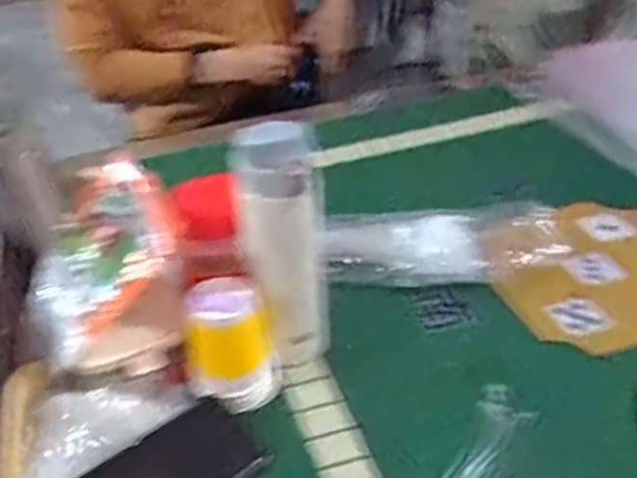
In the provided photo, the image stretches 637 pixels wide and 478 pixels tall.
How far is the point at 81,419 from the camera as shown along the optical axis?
22.44 inches

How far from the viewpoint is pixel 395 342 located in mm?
737

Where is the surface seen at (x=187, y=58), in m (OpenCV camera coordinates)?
(-0.213, -0.294, 1.180)

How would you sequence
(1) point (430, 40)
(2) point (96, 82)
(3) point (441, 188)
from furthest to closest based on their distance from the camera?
(1) point (430, 40), (3) point (441, 188), (2) point (96, 82)

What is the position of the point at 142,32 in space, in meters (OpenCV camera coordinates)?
(-0.283, -0.332, 1.160)

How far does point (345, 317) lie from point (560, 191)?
0.488 meters

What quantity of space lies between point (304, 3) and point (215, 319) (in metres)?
0.981

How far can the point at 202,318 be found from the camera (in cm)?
59.5

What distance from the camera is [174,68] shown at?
3.915 feet

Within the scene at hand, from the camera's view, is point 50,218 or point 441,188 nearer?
point 50,218

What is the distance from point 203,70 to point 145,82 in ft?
0.321

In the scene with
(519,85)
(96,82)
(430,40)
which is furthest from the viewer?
(430,40)

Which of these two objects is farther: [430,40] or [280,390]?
[430,40]

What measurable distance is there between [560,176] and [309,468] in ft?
2.092

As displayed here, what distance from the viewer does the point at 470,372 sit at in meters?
0.706

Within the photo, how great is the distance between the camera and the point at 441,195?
1.366m

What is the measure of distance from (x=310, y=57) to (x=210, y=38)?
0.216 meters

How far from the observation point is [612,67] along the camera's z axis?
121.7 cm

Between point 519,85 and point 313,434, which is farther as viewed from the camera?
point 519,85

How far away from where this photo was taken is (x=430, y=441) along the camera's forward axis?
2.282 ft

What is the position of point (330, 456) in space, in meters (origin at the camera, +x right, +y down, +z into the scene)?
(0.010, 0.175, 0.588)

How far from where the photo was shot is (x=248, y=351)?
63.9cm

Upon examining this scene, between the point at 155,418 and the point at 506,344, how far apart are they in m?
0.336
